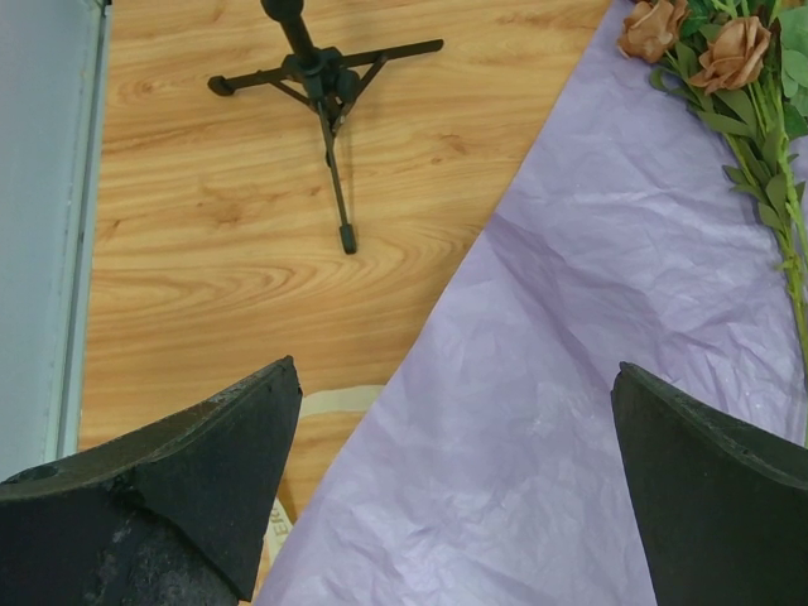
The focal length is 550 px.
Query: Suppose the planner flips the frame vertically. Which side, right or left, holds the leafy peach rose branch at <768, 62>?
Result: right
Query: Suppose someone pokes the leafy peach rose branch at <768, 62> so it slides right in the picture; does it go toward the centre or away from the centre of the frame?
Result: away from the centre
